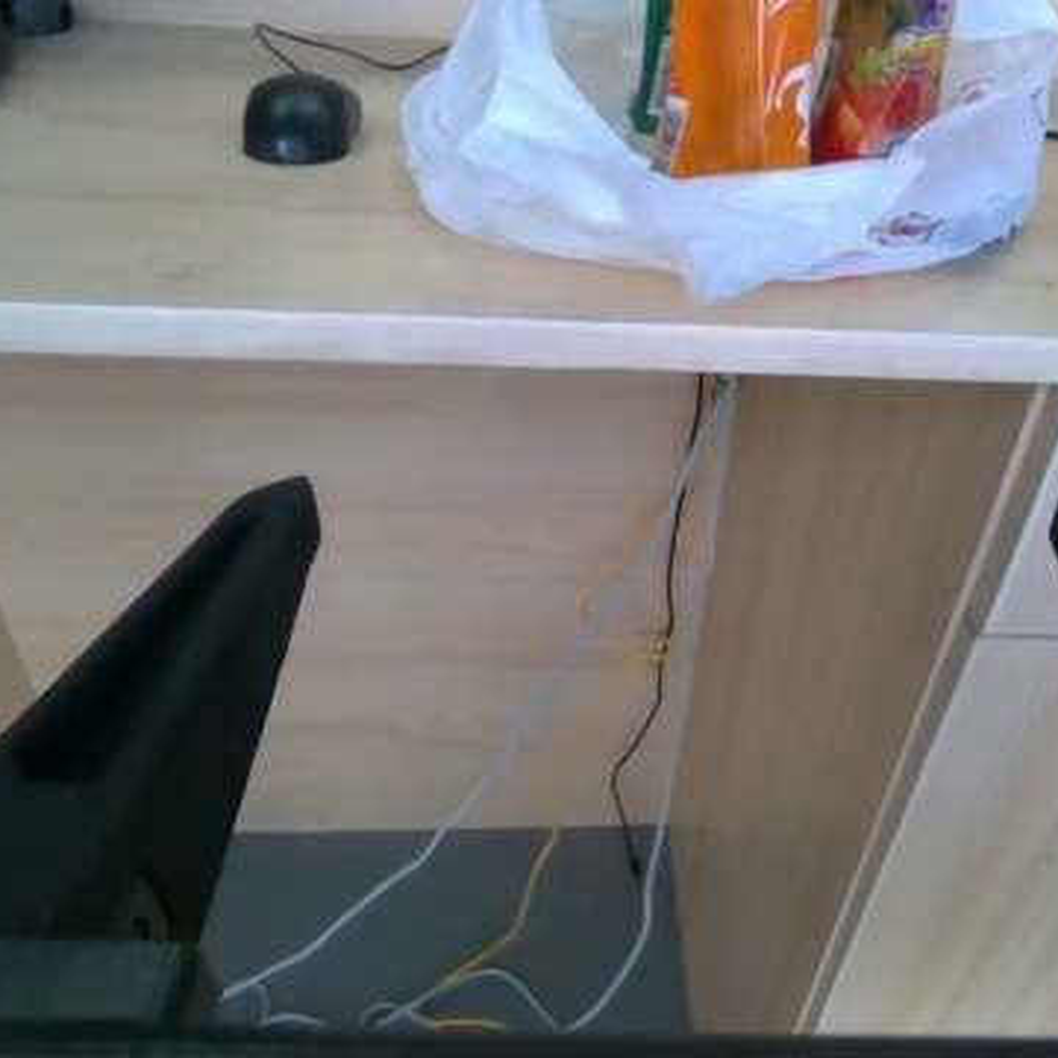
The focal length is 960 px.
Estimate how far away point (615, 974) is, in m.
1.140
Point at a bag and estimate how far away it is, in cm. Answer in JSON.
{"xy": [536, 177], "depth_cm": 31.5}
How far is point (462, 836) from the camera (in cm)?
123.3
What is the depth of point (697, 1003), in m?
1.074
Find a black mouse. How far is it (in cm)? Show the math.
Pixel: (301, 107)
Opposite edges: (245, 119), (360, 119)
Size in the image = 360 - 245 = 115 px
Actual size: about 5.5 cm
Depth = focal length * actual size / size in the image = 960 * 5.5 / 115 = 45.9 cm
